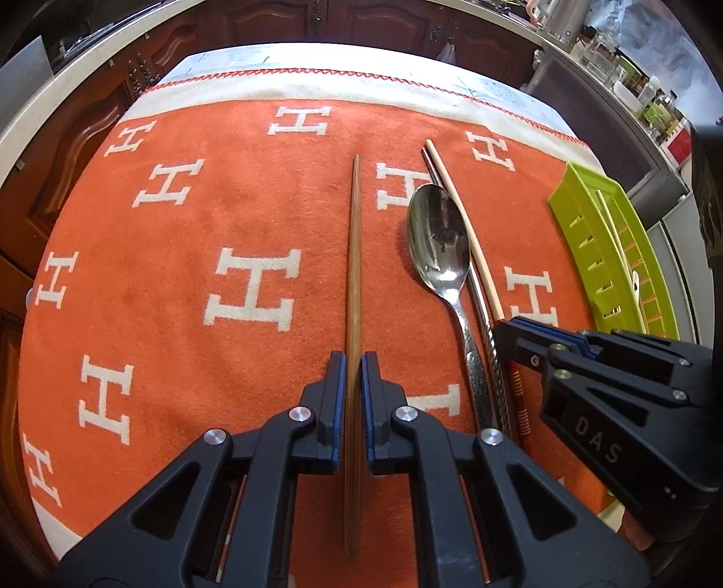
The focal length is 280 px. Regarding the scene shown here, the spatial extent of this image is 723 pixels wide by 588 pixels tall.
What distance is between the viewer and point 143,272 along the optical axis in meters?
0.132

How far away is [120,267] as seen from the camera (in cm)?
13.1

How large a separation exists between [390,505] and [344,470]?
31 millimetres

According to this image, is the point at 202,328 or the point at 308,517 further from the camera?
the point at 202,328

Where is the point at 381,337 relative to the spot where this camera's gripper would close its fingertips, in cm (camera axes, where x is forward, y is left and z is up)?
(0.7, -1.4, 0.9)

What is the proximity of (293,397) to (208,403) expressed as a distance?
0.142 ft

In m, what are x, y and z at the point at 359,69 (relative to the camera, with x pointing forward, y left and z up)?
(0.261, -0.005, 0.255)

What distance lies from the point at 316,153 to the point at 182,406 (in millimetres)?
179

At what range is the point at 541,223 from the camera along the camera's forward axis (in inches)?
7.56

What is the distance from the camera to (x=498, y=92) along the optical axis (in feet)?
1.032

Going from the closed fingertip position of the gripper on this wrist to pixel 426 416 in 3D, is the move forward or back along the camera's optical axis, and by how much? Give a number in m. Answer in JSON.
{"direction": "back", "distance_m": 0.052}

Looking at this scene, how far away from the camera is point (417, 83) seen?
0.254 meters

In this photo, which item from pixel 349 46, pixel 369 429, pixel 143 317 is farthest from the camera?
pixel 349 46

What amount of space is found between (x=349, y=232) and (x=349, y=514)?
15.0 centimetres

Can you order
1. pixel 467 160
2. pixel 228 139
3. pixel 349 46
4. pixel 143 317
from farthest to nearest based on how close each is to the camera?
1. pixel 349 46
2. pixel 467 160
3. pixel 228 139
4. pixel 143 317

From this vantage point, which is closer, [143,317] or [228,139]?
[143,317]

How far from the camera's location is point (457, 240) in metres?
0.147

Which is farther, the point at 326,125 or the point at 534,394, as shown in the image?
the point at 326,125

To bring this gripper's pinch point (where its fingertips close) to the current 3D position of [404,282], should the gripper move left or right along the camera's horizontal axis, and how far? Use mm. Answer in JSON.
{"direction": "right", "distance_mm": 27}

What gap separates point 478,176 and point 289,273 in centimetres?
16.7

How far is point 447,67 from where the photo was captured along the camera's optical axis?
1.044 feet

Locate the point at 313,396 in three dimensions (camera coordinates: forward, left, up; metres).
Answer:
(0.094, 0.015, -0.040)

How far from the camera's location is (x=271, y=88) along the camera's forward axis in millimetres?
217

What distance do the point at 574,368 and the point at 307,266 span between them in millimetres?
133

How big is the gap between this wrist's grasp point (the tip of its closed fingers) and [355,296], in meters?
0.031

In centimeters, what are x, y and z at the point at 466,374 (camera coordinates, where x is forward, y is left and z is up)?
(13.5, -5.9, -4.7)

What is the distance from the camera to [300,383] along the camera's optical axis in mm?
124
